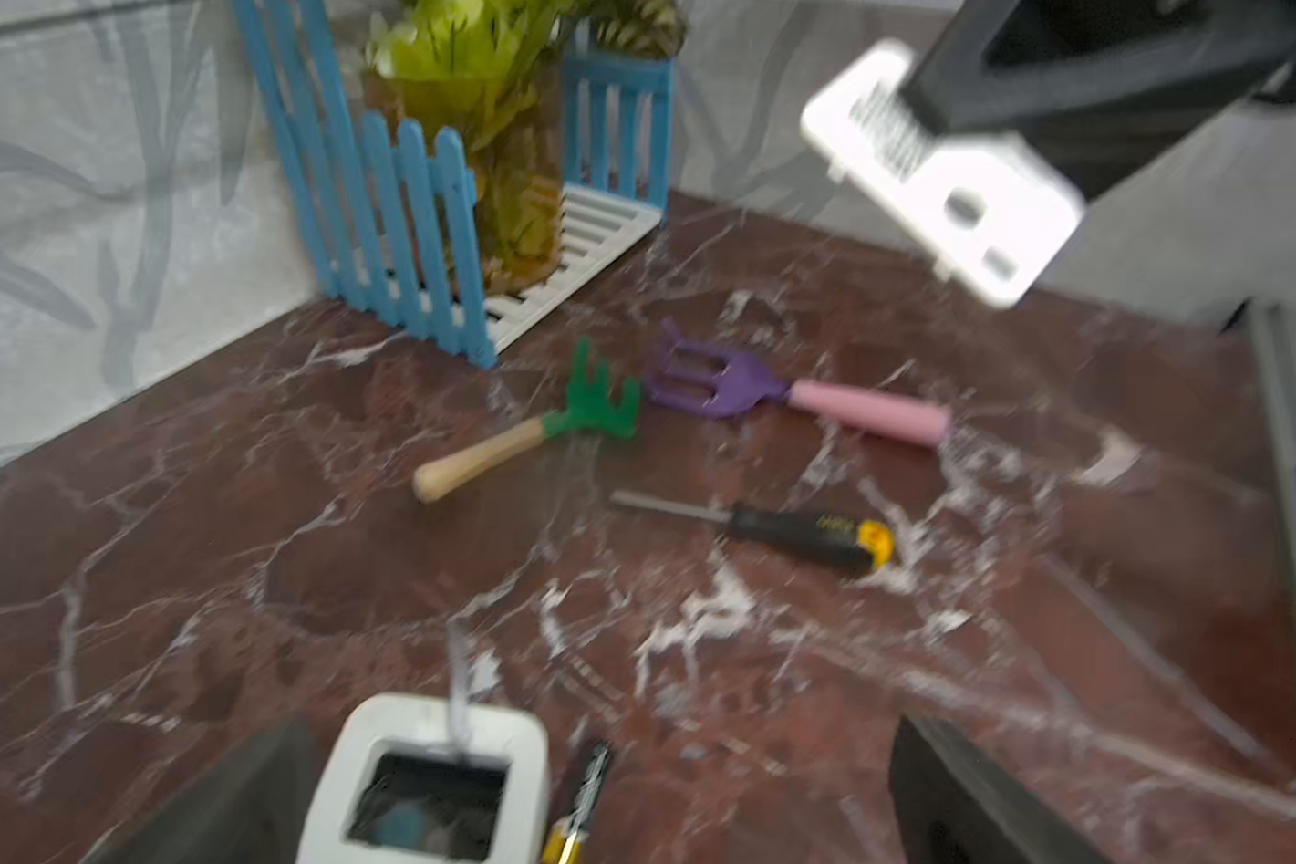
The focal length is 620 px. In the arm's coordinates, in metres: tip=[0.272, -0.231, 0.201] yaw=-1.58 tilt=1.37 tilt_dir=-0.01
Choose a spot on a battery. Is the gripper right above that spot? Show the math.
Battery: at (579, 805)
Where the gripper would land: below the picture
Error right in the picture ≈ -0.010 m
Error up in the picture ≈ 0.059 m
Picture right, in the arm's axes = (cos(yaw), sin(yaw)) = (cos(-1.58), sin(-1.58)) = (-0.009, -1.000)
Picture up, in the arm's axes = (-sin(yaw), cos(yaw)) = (1.000, -0.009)
Move = error right · picture right + error up · picture up = -0.010 · (-0.009, -1.000) + 0.059 · (1.000, -0.009) = (0.059, 0.009) m
Goal = tip + move = (0.272, -0.231) + (0.059, 0.009) = (0.331, -0.222) m
Length of the move = √(0.059² + 0.009²) = 0.060 m
Lined up (within 0.02 m)? 0.060 ≥ 0.02, so no
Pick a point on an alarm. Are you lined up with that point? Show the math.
Alarm: at (417, 814)
Where the gripper would land: below the picture
Error right in the picture ≈ -0.071 m
Error up in the picture ≈ 0.049 m
Picture right, in the arm's axes = (cos(yaw), sin(yaw)) = (cos(-1.58), sin(-1.58)) = (-0.009, -1.000)
Picture up, in the arm's axes = (-sin(yaw), cos(yaw)) = (1.000, -0.009)
Move = error right · picture right + error up · picture up = -0.071 · (-0.009, -1.000) + 0.049 · (1.000, -0.009) = (0.050, 0.071) m
Goal = tip + move = (0.272, -0.231) + (0.050, 0.071) = (0.322, -0.160) m
Length of the move = √(0.050² + 0.071²) = 0.087 m
Lined up (within 0.02 m)? 0.087 ≥ 0.02, so no
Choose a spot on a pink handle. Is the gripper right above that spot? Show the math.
Pink handle: at (872, 411)
Where the gripper would land: below the picture
Error right in the picture ≈ 0.187 m
Error up in the picture ≈ 0.285 m
Picture right, in the arm's axes = (cos(yaw), sin(yaw)) = (cos(-1.58), sin(-1.58)) = (-0.009, -1.000)
Picture up, in the arm's axes = (-sin(yaw), cos(yaw)) = (1.000, -0.009)
Move = error right · picture right + error up · picture up = 0.187 · (-0.009, -1.000) + 0.285 · (1.000, -0.009) = (0.283, -0.190) m
Goal = tip + move = (0.272, -0.231) + (0.283, -0.190) = (0.555, -0.421) m
Length of the move = √(0.283² + (-0.190)²) = 0.341 m
Lined up (within 0.02 m)? 0.341 ≥ 0.02, so no
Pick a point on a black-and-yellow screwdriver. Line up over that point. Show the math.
Black-and-yellow screwdriver: at (795, 526)
Where the gripper would land: below the picture
Error right in the picture ≈ 0.110 m
Error up in the picture ≈ 0.189 m
Picture right, in the arm's axes = (cos(yaw), sin(yaw)) = (cos(-1.58), sin(-1.58)) = (-0.009, -1.000)
Picture up, in the arm's axes = (-sin(yaw), cos(yaw)) = (1.000, -0.009)
Move = error right · picture right + error up · picture up = 0.110 · (-0.009, -1.000) + 0.189 · (1.000, -0.009) = (0.188, -0.112) m
Goal = tip + move = (0.272, -0.231) + (0.188, -0.112) = (0.460, -0.343) m
Length of the move = √(0.188² + (-0.112)²) = 0.219 m
Already lined up (within 0.02 m)? 0.219 ≥ 0.02, so no
